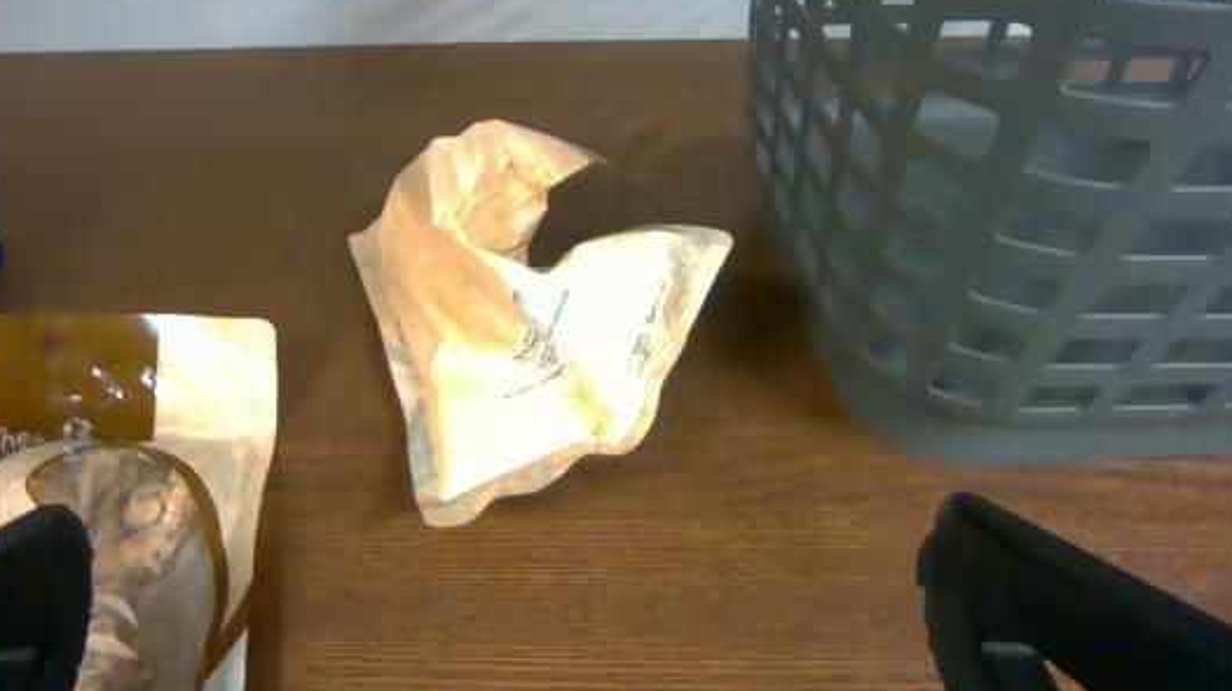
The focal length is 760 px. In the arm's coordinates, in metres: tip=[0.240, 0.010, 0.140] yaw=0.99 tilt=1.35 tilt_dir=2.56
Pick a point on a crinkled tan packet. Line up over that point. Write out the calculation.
Crinkled tan packet: at (528, 350)
Where the gripper would land: below the picture
Offset right in the picture ~ -0.004 m
Offset up in the picture ~ 0.142 m
Picture right, in the arm's axes = (cos(yaw), sin(yaw)) = (cos(0.99), sin(0.99)) = (0.549, 0.836)
Picture up, in the arm's axes = (-sin(yaw), cos(yaw)) = (-0.836, 0.549)
Move = offset right * picture right + offset up * picture up = -0.004 * (0.549, 0.836) + 0.142 * (-0.836, 0.549) = (-0.121, 0.075) m
New position = tip + move = (0.240, 0.010) + (-0.121, 0.075) = (0.119, 0.085) m
Distance to move = sqrt((-0.121)**2 + 0.075**2) = 0.142 m
Lined up to begin with (within 0.02 m)? 0.142 >= 0.02, so no
